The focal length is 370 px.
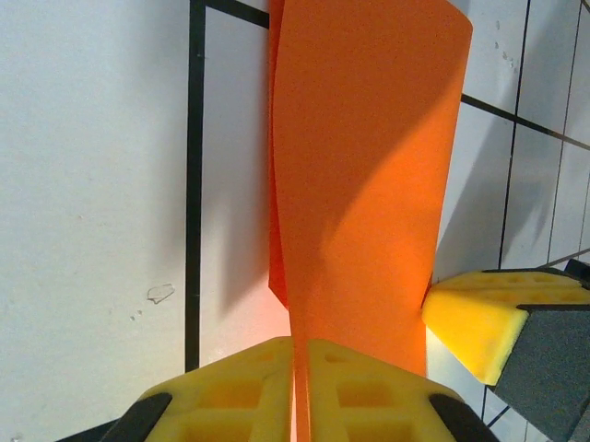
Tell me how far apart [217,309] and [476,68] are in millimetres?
164

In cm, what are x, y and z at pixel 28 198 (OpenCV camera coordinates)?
(-5.0, -0.5, 6.7)

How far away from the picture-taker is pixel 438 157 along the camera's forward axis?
0.155m

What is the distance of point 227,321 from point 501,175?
184 millimetres

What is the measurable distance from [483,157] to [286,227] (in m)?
0.136

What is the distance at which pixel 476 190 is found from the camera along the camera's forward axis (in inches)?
7.40

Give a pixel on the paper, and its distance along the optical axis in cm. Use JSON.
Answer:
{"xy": [369, 166], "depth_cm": 12.7}

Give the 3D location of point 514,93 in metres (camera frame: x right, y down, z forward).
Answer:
(0.127, -0.074, 0.207)

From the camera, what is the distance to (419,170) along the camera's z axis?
147mm

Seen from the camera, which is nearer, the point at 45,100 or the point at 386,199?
the point at 45,100

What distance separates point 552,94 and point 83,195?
29.5 cm

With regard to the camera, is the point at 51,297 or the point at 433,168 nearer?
the point at 51,297

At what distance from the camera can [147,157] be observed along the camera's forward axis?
0.081 metres

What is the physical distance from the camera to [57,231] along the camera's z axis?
71 millimetres

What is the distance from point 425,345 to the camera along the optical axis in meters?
0.171

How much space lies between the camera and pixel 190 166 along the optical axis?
0.087 m

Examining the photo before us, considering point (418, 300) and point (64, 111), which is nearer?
point (64, 111)

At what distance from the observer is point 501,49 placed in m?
0.189
